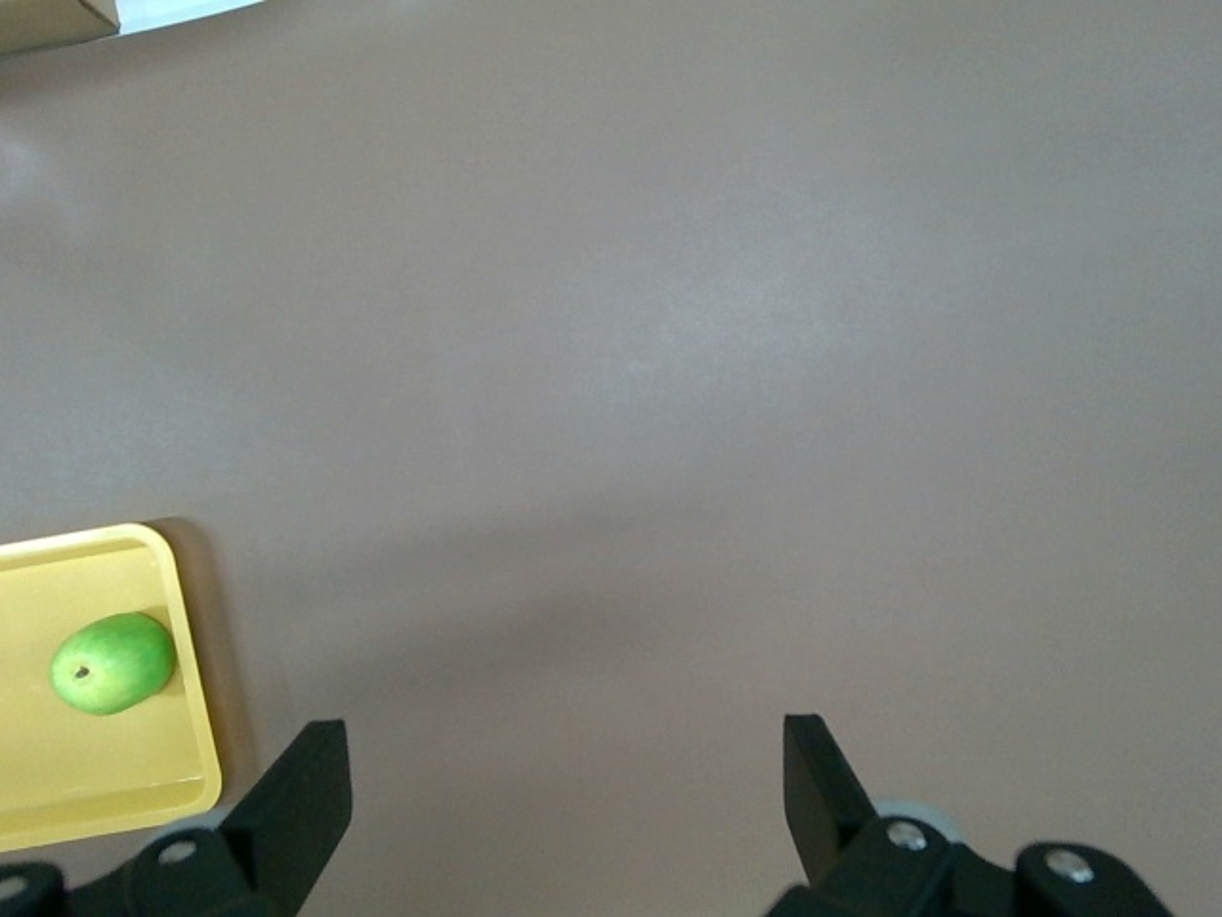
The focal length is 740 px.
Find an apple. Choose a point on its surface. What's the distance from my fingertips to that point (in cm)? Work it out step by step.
Where the fingertips would meet: at (566, 730), depth ≈ 16.4 cm
Apple: at (117, 660), depth ≈ 58.7 cm
Forward = object depth − fingertip depth = 58.7 − 16.4 = 42.3 cm
Right of the fingertips ≈ -38.9 cm
Down from the fingertips ≈ 10.0 cm
Straight-line distance = √(forward² + right² + down²) = √(42.3² + (-38.9)² + 10.0²) = 58.3 cm
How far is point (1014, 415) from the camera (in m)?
0.618
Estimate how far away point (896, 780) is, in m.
0.645
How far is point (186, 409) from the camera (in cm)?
64.1
